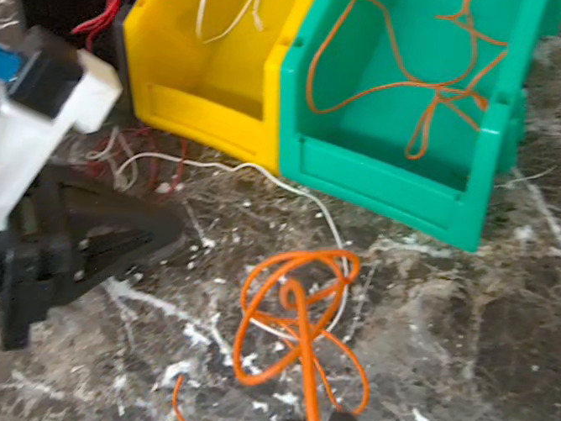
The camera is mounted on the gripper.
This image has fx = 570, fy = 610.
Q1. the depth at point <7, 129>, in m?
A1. The camera is 0.284 m from point <7, 129>.

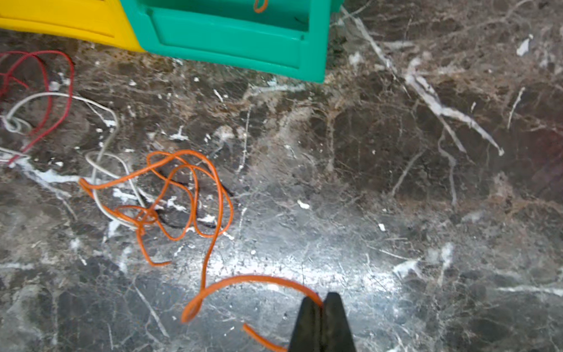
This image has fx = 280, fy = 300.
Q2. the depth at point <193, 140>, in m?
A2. The camera is 0.223 m from point <193, 140>.

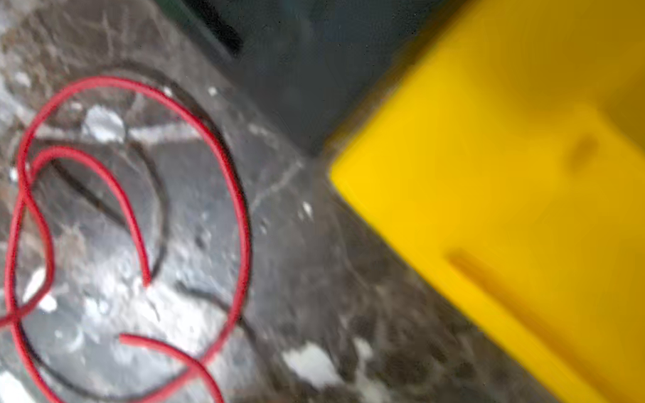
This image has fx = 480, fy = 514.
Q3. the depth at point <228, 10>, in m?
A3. The camera is 0.055 m from point <228, 10>.

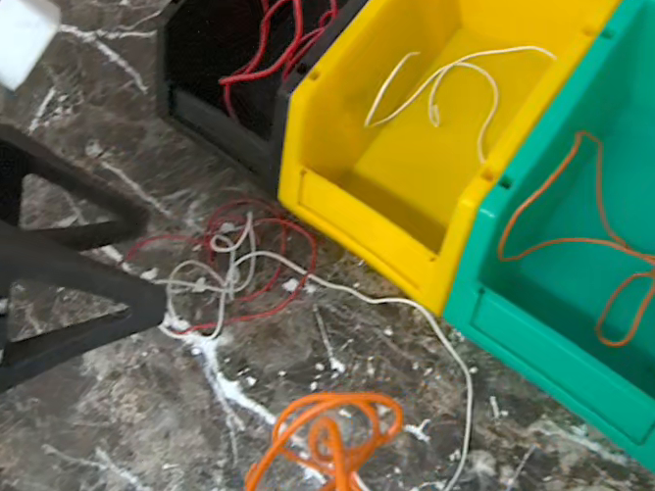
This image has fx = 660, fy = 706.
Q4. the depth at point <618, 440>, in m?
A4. The camera is 0.290 m from point <618, 440>.

